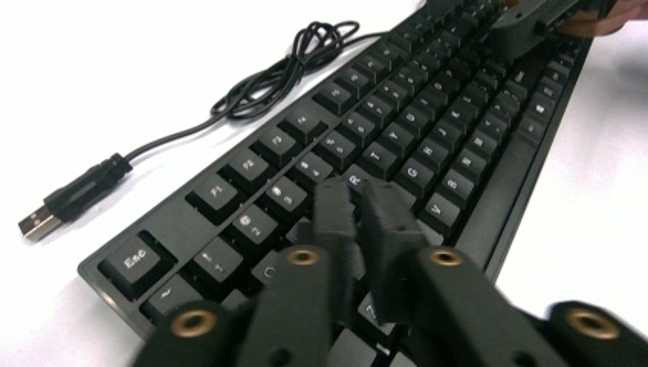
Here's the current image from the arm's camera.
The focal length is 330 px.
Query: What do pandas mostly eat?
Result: Bamboo
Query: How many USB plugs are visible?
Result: One
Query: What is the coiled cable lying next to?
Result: The coiled cable is lying next to the black keyboard.
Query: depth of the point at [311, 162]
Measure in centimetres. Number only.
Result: 15.3
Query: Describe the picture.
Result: A black keyboard with its cable lies on a white surface, with dark gripper fingers in front of it and another dark device held at the upper right.
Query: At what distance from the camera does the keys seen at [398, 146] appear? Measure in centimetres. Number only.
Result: 17.0
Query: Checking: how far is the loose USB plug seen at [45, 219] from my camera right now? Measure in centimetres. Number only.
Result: 13.3
